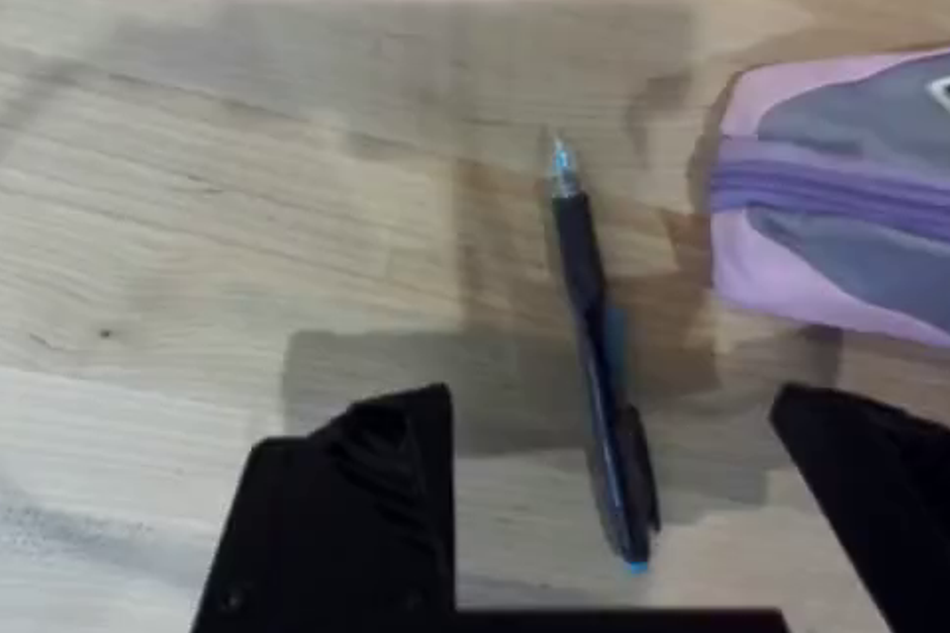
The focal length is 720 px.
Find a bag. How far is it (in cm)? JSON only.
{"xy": [933, 210], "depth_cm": 15.8}
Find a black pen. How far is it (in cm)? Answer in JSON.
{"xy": [602, 396], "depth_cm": 23.4}
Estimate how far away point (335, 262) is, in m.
0.22
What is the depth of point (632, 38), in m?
0.21
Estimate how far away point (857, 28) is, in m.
0.22
